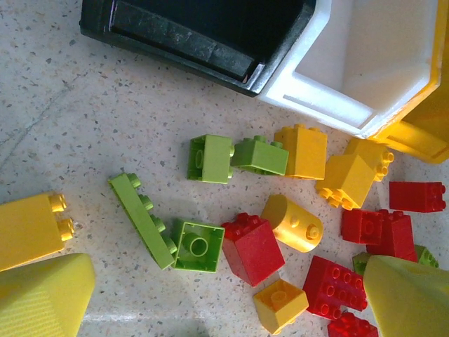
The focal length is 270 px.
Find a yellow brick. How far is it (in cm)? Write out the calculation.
Position in the image: (306, 144)
Opposite edges: (298, 177), (301, 124)
Size in the image = √((301 − 298)² + (177 − 124)²) = 53 px
Real size ≈ 4.4 cm
Distance = focal length × real size / size in the image = 270 × 4.4 / 53 = 22.4 cm
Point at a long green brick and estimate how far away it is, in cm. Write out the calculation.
Position in the image: (136, 203)
Opposite edges: (120, 174), (171, 263)
Size in the image = √((171 − 120)² + (263 − 174)²) = 103 px
Real size ≈ 6.3 cm
Distance = focal length × real size / size in the image = 270 × 6.3 / 103 = 16.5 cm
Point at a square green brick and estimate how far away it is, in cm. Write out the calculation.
Position in the image: (198, 241)
Opposite edges: (190, 270), (199, 223)
Size in the image = √((199 − 190)² + (270 − 223)²) = 48 px
Real size ≈ 3.2 cm
Distance = focal length × real size / size in the image = 270 × 3.2 / 48 = 18.0 cm
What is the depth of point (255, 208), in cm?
23.2
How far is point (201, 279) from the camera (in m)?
0.209
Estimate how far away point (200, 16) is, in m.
0.210
